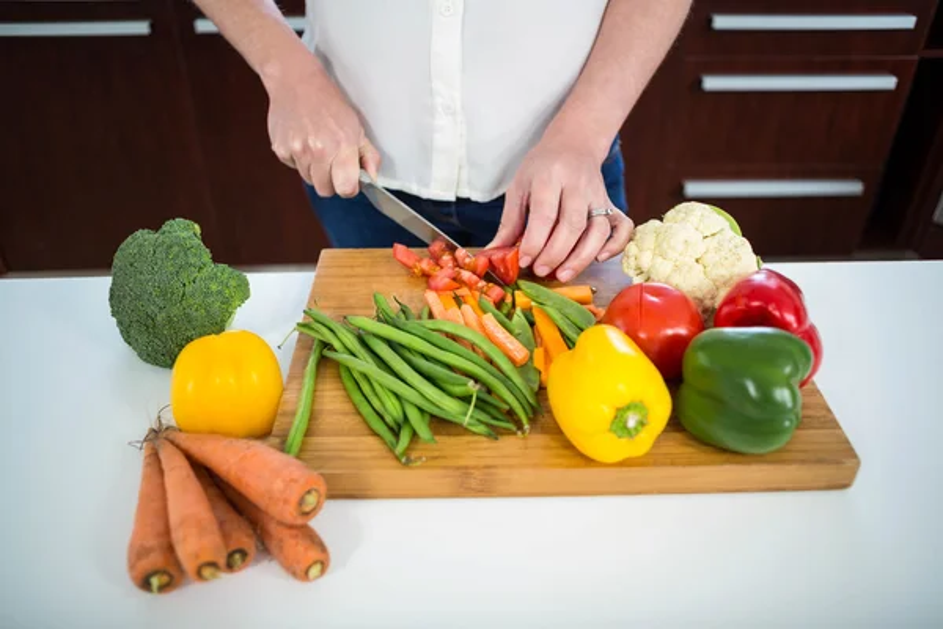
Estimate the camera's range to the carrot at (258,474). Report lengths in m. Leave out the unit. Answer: 0.667
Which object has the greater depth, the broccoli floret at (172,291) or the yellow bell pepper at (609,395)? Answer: broccoli floret
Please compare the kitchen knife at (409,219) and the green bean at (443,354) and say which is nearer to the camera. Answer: green bean
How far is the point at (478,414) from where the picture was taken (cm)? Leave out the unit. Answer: 74.8
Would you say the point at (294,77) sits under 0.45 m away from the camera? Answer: nope
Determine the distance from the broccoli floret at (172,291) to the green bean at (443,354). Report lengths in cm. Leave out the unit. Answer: 22.0
